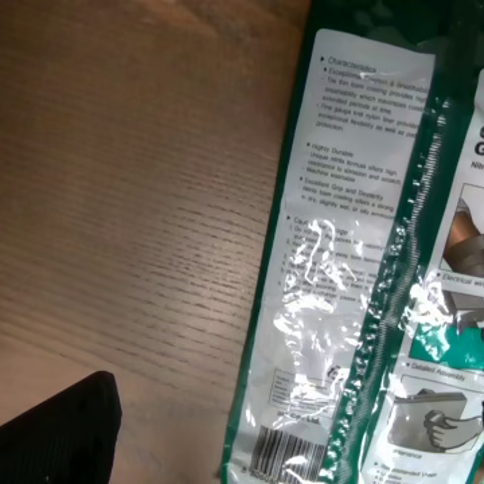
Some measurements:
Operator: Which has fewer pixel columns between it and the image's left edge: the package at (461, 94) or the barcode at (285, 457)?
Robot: the barcode
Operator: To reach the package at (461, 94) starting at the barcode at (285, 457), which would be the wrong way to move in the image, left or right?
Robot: left
